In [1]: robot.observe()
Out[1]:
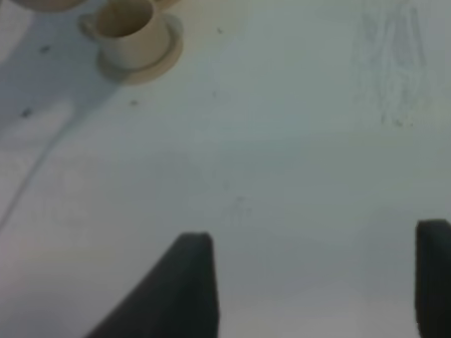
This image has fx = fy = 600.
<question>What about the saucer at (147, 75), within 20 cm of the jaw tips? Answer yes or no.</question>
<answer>no</answer>
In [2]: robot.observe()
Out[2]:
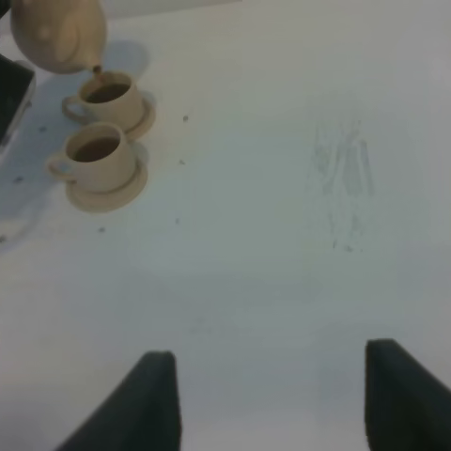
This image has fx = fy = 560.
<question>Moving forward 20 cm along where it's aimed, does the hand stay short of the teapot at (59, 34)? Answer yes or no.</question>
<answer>yes</answer>
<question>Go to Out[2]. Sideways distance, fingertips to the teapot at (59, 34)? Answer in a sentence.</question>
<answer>My estimate is 15.8 cm left.</answer>
